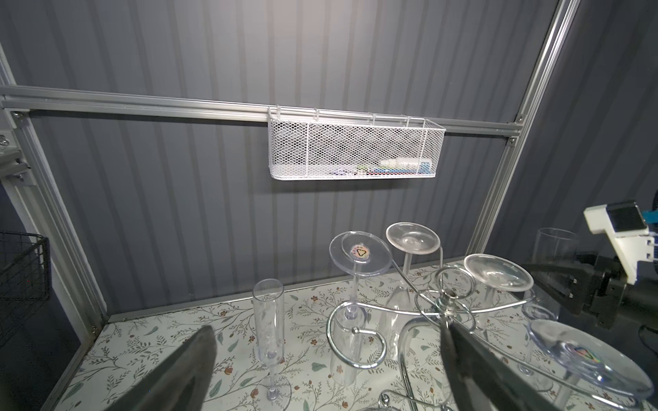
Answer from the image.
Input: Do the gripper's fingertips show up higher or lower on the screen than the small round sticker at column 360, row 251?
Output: In the image, the gripper's fingertips appear lower than the small round sticker at column 360, row 251.
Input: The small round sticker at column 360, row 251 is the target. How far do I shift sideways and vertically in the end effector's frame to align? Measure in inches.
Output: It's 1.5 in to the right and 2.9 in down.
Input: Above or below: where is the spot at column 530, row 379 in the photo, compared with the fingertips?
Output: The spot at column 530, row 379 appears below the fingertips in the photo.
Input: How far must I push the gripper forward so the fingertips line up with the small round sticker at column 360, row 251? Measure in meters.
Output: Approx. 0.152 m.
